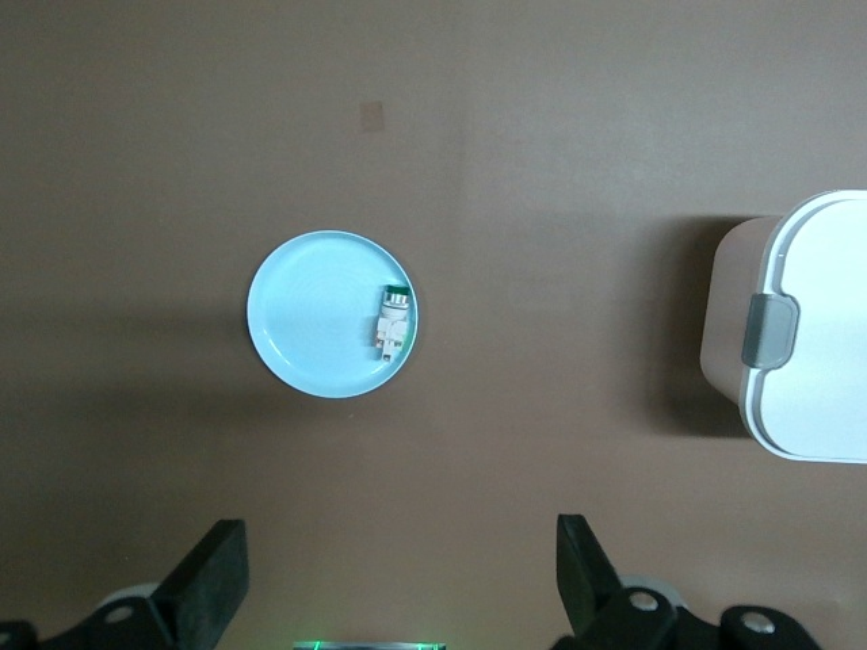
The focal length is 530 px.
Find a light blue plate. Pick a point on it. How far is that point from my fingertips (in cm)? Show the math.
Where the fingertips would meet: pixel (404, 529), depth ≈ 16.4 cm
Light blue plate: pixel (314, 298), depth ≈ 58.1 cm
Ahead = object depth - fingertip depth = 58.1 - 16.4 = 41.7 cm
Right of the fingertips ≈ -12.5 cm
Down from the fingertips ≈ -9.8 cm
Distance = sqrt(ahead^2 + right^2 + down^2) = sqrt(41.7^2 + (-12.5)^2 + (-9.8)^2) = 44.6 cm
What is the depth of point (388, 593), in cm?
65.9
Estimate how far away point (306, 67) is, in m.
0.53
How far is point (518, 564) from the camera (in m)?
0.65
